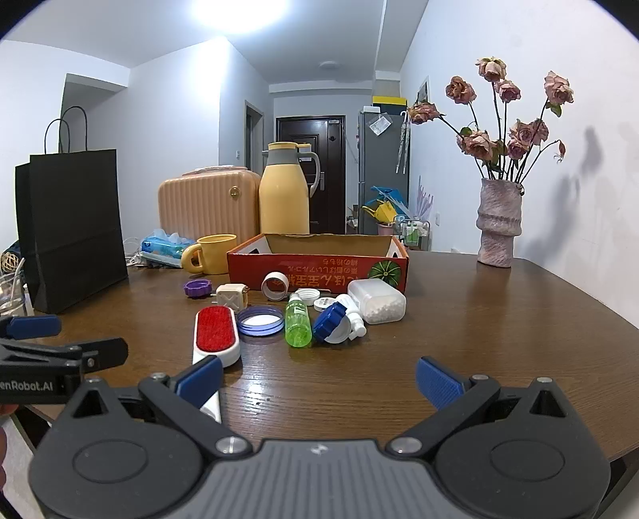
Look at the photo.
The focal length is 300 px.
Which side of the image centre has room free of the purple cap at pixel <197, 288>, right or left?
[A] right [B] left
A

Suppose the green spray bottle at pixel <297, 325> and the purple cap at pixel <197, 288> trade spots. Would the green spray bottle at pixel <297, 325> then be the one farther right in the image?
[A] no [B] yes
A

